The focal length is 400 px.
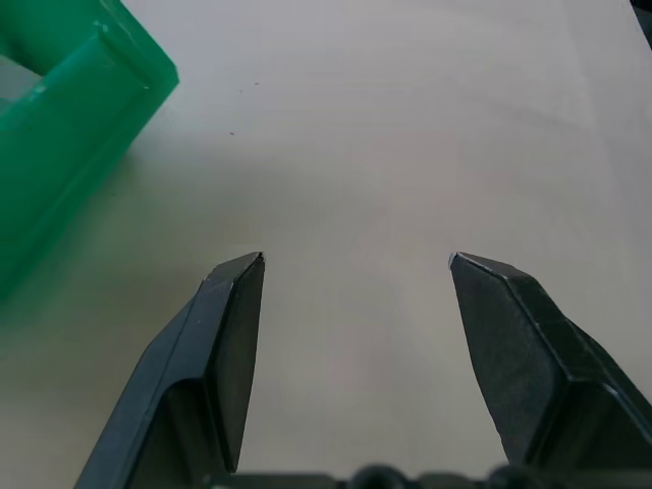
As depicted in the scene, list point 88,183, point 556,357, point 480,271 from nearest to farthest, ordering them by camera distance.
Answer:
point 556,357 → point 480,271 → point 88,183

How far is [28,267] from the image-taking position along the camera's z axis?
11.0 cm

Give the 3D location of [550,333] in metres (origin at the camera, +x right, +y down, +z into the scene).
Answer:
(0.037, 0.014, 0.065)

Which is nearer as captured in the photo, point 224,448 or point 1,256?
point 224,448

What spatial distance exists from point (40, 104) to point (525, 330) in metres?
0.131

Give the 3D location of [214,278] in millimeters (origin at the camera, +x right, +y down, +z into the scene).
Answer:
(-22, 6, 79)

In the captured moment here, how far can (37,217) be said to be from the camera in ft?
0.363

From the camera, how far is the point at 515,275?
7.9 centimetres

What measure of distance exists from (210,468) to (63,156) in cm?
9.9

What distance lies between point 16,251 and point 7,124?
33 mm

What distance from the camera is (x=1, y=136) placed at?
101 millimetres

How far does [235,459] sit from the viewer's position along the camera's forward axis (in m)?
0.072

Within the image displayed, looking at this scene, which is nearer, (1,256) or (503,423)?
(503,423)

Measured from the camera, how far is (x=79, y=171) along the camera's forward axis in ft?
0.397

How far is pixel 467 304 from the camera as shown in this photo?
0.093 meters

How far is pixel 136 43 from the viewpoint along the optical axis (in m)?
0.135

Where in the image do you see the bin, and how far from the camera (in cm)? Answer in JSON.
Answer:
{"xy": [60, 112], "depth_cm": 11.5}

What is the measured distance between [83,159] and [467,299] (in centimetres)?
11.7
